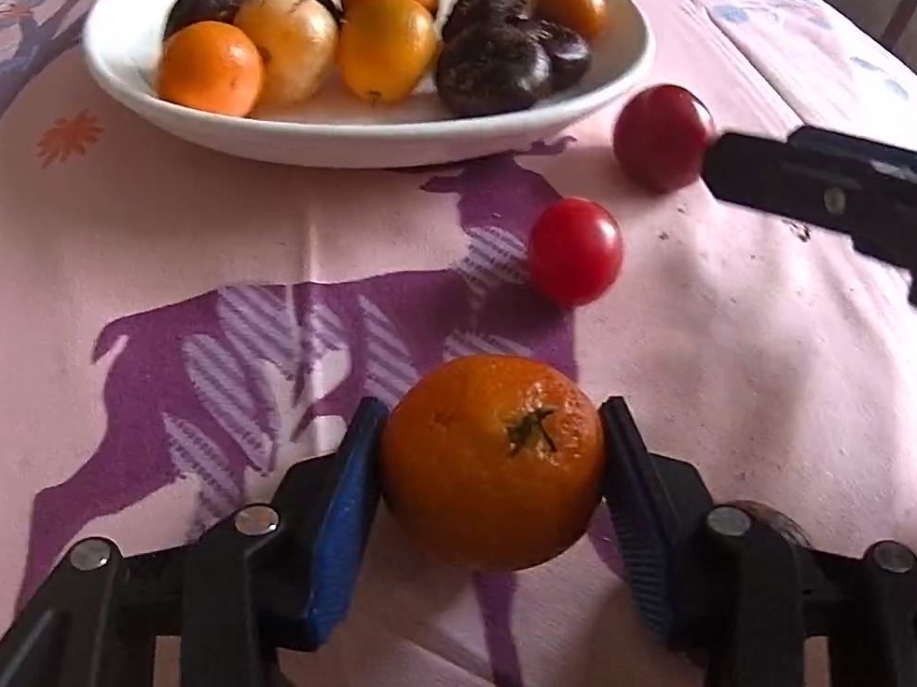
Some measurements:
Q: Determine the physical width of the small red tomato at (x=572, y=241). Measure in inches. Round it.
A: 1 inch.
